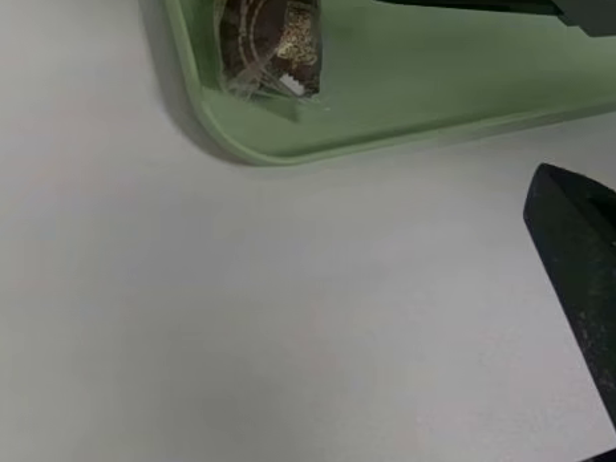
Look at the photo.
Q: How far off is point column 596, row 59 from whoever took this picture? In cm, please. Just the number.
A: 41.8
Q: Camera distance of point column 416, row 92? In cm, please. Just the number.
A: 36.7
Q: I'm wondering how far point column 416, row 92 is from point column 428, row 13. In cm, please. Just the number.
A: 3.6
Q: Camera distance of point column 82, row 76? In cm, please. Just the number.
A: 29.9
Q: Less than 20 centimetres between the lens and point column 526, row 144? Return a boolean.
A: False
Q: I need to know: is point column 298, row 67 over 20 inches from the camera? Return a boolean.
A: False
